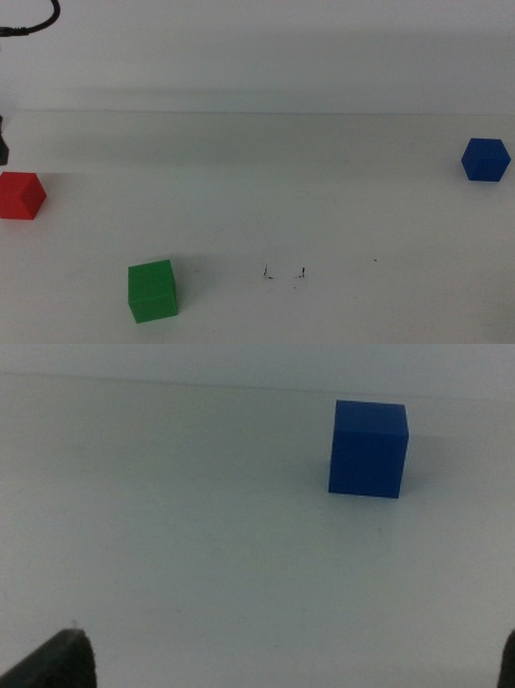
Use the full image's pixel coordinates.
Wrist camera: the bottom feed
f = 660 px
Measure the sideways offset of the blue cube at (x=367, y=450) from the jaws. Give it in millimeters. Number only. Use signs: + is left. -63
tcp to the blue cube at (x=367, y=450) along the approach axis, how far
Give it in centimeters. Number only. 33.2
